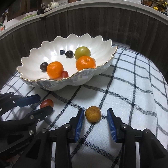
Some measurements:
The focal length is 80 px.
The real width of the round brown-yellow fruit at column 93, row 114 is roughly 25 millimeters.
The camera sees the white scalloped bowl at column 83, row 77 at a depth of 122 millimeters.
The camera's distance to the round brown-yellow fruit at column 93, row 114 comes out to 114 millimeters.
